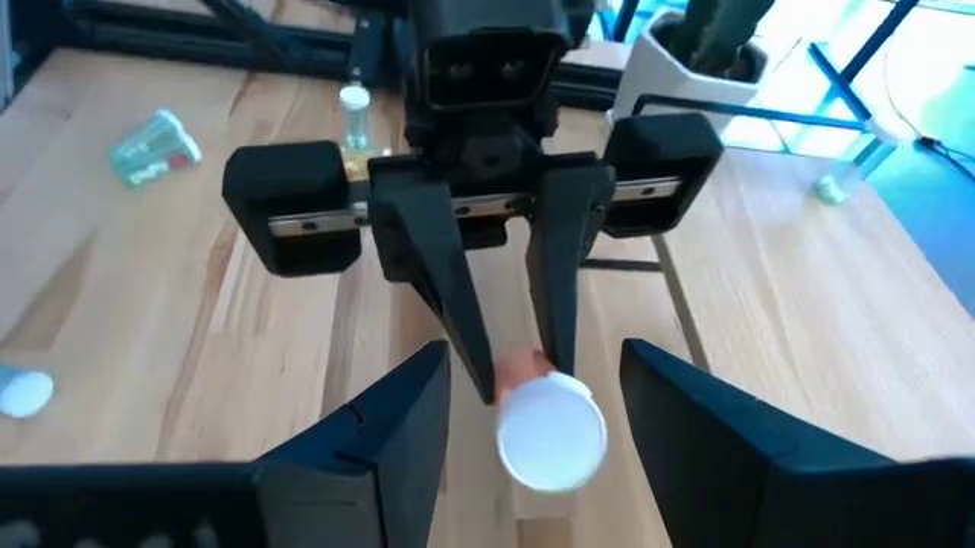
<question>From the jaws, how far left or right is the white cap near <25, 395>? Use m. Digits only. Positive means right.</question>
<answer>-0.303</answer>
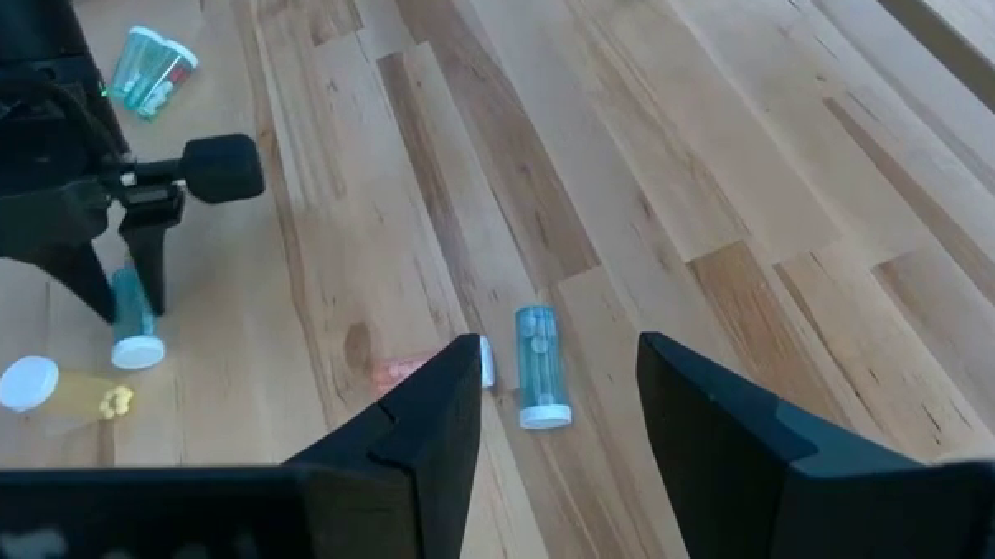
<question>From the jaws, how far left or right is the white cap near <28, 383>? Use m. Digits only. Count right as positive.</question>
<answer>-0.260</answer>
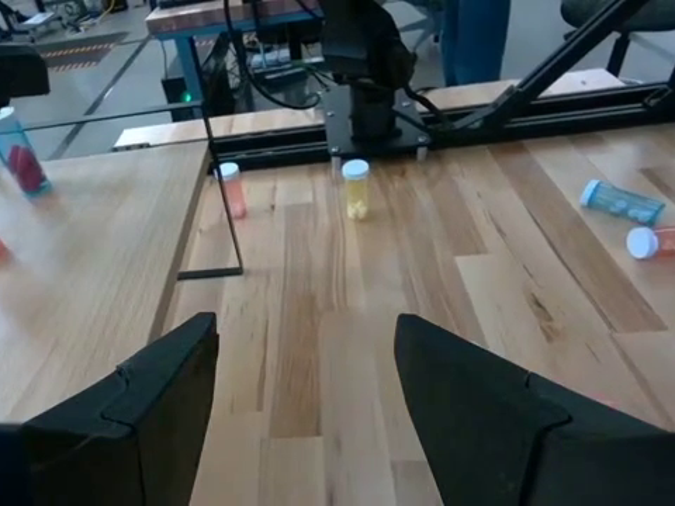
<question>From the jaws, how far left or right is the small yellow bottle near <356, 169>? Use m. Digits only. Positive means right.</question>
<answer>0.073</answer>
